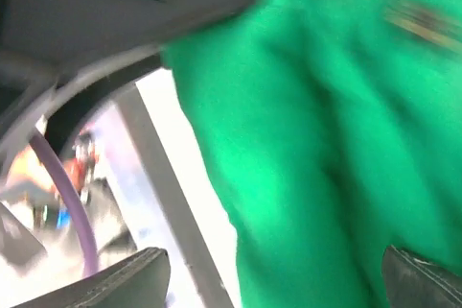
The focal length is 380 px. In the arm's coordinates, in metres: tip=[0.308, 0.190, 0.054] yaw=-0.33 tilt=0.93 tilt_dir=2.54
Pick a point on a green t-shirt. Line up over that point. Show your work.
Green t-shirt: pixel (362, 125)
Spot straight below the gripper: (269, 250)
Error right in the picture ≈ 0.012 m
Error up in the picture ≈ 0.049 m
Picture right, in the arm's axes = (cos(yaw), sin(yaw)) = (cos(-0.33), sin(-0.33)) = (0.946, -0.324)
Picture up, in the arm's axes = (-sin(yaw), cos(yaw)) = (0.324, 0.946)
Move = error right × picture right + error up × picture up = 0.012 × (0.946, -0.324) + 0.049 × (0.324, 0.946) = (0.027, 0.042) m
New position = tip + move = (0.308, 0.190) + (0.027, 0.042) = (0.335, 0.232) m
Length of the move = √(0.027² + 0.042²) = 0.050 m
Lined up already (within 0.02 m)? 0.050 ≥ 0.02, so no
